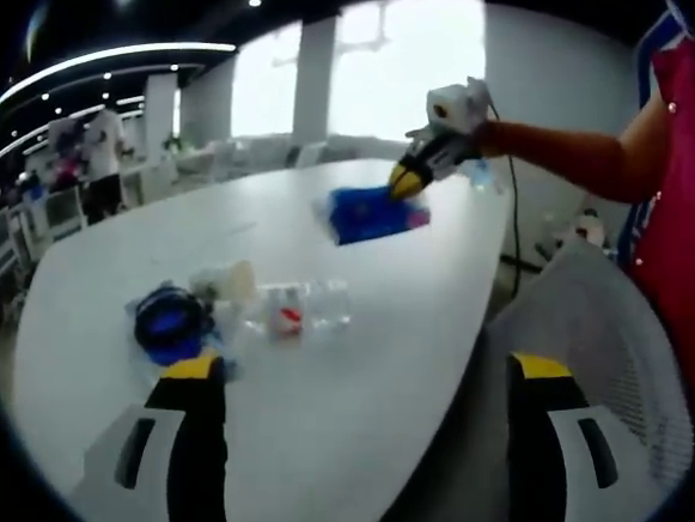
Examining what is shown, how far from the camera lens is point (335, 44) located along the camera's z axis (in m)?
2.24

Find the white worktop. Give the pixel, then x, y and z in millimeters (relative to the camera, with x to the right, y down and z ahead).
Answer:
[366, 366], at (20, 121, 272)

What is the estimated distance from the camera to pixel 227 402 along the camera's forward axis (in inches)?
8.35

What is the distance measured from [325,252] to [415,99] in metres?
2.32

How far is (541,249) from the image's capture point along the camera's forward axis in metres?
1.28

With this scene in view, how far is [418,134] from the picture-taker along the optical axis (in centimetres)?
32.8

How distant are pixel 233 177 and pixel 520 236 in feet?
9.98

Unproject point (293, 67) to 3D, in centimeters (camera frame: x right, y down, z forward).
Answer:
(-79.3, -263.2, 269.7)

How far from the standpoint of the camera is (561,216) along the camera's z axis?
1605mm

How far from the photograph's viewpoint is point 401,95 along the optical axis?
2.13 m

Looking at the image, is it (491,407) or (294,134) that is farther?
(294,134)

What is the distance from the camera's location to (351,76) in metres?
2.33

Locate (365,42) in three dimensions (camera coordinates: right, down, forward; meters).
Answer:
(0.151, -2.422, 2.048)

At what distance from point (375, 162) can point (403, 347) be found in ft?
5.86

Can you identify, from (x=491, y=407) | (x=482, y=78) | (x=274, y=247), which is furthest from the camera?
(x=482, y=78)

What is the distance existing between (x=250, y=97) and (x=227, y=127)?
84.1 centimetres

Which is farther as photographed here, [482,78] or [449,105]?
[482,78]

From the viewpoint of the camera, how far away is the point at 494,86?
5.166 ft
